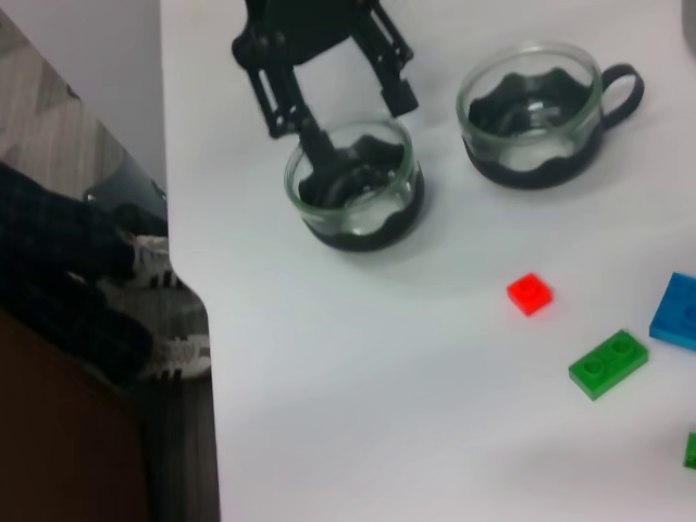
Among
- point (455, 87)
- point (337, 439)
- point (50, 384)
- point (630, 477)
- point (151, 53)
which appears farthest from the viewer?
point (50, 384)

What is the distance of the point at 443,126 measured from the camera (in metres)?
0.421

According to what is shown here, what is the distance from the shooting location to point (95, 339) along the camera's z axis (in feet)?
3.736

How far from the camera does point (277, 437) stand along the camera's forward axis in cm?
33.8

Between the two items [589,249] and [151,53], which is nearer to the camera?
[589,249]

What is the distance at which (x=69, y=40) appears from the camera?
72.3 cm

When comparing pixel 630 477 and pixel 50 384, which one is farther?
pixel 50 384

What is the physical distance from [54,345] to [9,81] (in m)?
1.458

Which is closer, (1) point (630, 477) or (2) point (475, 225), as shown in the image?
(1) point (630, 477)

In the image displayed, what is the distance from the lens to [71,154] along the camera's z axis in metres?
1.821

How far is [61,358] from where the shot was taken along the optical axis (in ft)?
3.598

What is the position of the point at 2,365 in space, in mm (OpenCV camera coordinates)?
(-499, 145, 942)

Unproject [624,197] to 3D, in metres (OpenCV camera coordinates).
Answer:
(0.141, -0.035, 0.347)

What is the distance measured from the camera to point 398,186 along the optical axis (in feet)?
1.130

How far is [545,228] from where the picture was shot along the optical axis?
0.353m

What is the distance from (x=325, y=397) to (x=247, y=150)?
0.210 metres

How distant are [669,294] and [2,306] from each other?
0.990 m

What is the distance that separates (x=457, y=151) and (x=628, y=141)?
3.77 inches

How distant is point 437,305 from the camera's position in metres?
0.349

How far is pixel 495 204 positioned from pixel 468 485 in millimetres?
156

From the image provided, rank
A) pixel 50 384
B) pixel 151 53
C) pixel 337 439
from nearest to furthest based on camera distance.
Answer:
pixel 337 439 → pixel 151 53 → pixel 50 384

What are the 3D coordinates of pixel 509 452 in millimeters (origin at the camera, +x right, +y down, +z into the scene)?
(69, 84, 295)

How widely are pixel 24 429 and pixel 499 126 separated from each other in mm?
838
